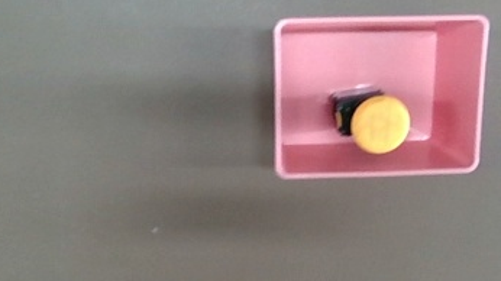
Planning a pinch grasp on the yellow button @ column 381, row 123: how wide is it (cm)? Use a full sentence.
The physical width of the yellow button @ column 381, row 123 comes out to 3.9 centimeters.
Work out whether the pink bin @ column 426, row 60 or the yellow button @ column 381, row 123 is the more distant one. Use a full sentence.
Of the pink bin @ column 426, row 60 and the yellow button @ column 381, row 123, the one farther from the camera is the pink bin.
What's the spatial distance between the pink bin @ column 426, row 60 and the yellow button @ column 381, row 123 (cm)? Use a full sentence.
The actual distance between the pink bin @ column 426, row 60 and the yellow button @ column 381, row 123 is close to 10.6 centimeters.
